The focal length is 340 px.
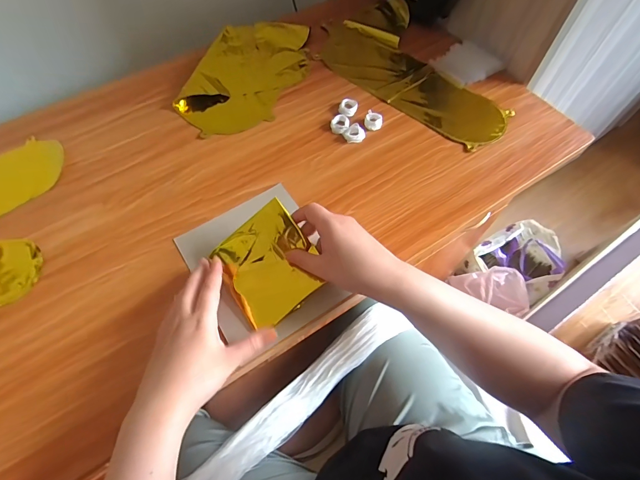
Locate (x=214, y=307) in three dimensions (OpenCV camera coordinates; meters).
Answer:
(-0.112, 0.072, 0.361)

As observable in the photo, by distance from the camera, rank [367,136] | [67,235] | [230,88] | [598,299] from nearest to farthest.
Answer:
[67,235]
[367,136]
[230,88]
[598,299]

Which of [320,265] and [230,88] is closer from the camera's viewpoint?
[320,265]

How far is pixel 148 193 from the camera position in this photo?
479 mm

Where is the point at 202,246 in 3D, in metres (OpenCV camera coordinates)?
(-0.151, 0.008, 0.441)

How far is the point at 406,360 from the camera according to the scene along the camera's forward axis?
551 millimetres

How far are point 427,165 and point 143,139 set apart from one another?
0.438 m

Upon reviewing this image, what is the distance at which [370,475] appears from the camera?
41.5cm

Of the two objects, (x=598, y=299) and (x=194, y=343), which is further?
(x=598, y=299)

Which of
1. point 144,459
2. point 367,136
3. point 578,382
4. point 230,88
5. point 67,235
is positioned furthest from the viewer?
point 230,88

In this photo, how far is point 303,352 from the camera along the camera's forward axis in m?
0.714

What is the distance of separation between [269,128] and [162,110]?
0.190 metres

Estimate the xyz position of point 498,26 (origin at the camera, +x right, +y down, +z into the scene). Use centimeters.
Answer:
(29.9, -35.7, 57.1)

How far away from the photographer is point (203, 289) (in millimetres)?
374

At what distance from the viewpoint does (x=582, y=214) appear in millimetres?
1215

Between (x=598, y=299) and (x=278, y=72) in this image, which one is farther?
(x=598, y=299)

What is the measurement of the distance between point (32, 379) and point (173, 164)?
31.0 centimetres

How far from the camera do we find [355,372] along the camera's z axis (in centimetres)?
58.5

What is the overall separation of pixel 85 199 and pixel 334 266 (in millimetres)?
369

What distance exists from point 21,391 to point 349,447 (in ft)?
1.425

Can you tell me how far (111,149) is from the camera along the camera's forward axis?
1.727 feet

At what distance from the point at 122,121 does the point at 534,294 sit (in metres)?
1.115

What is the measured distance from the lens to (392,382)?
1.781ft
